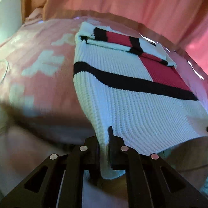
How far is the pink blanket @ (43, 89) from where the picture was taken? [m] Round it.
0.17 m
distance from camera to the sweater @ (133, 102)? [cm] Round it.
18 cm
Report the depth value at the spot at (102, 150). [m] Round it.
0.09 m
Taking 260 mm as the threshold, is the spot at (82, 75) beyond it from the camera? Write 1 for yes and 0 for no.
0
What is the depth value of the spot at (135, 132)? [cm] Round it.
15 cm
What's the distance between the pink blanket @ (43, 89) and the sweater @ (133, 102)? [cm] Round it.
18 cm
